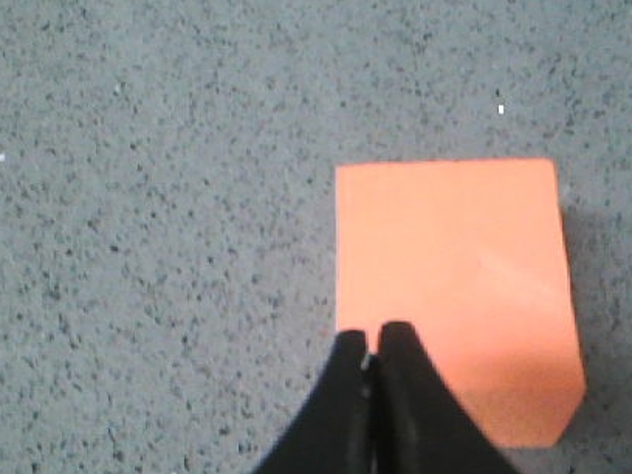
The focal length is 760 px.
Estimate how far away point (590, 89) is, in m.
0.30
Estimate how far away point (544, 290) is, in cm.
18.8
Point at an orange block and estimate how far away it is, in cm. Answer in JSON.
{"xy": [448, 243], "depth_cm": 19.6}
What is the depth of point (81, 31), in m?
0.32
